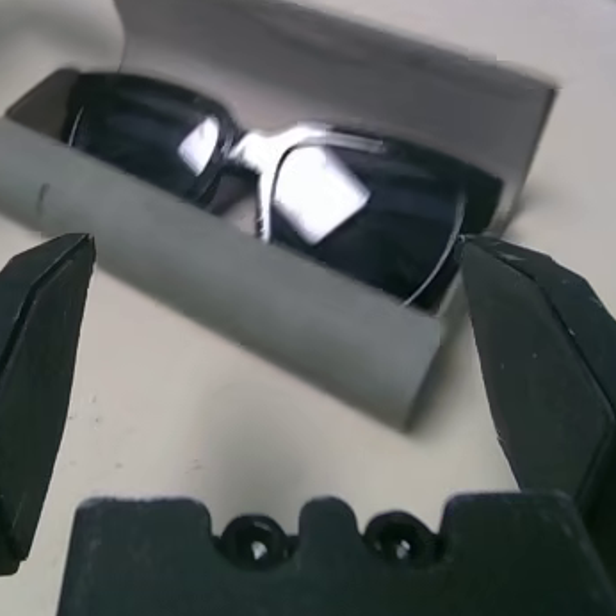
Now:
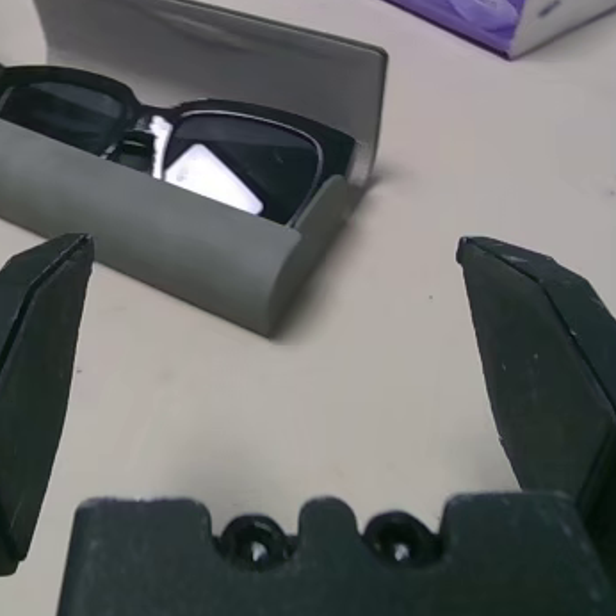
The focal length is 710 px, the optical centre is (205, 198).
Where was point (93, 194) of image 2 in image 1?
[196, 262]
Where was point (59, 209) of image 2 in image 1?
[157, 270]
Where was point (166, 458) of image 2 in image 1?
hidden
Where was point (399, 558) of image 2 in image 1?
on the gripper
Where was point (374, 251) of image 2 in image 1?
hidden
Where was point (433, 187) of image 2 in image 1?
[591, 219]
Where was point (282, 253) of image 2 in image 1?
[425, 358]
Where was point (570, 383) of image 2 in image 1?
on the gripper
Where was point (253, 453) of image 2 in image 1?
hidden
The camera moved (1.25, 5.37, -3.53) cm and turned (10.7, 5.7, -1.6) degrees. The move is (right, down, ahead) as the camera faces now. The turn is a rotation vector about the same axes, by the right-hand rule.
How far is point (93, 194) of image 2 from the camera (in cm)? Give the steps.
Match in image 1: (196, 262)
Lens distortion: small
Without the rotation = (196, 262) rotated by (-10.7, -5.7, 1.6) degrees = (119, 399)
Shift in y = 399 - 194 = 205 px
Pixels from centre = 399 - 198 = 201 px
Depth = (focal length · move down - pixels from centre · move ahead) / shift = (710 · 5.37 - 201 · (-3.53)) / 205 = (3812.7 - (-709.53)) / 205 = 4522.23 / 205 = 22.1 cm
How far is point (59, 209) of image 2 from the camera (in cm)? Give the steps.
Match in image 1: (157, 270)
Lens distortion: small
Without the rotation = (157, 270) rotated by (-10.7, -5.7, 1.6) degrees = (78, 408)
Shift in y = 408 - 209 = 199 px
Pixels from centre = 408 - 198 = 210 px
Depth = (focal length · move down - pixels from centre · move ahead) / shift = (710 · 5.37 - 210 · (-3.53)) / 199 = (3812.7 - (-741.3)) / 199 = 4554 / 199 = 22.9 cm
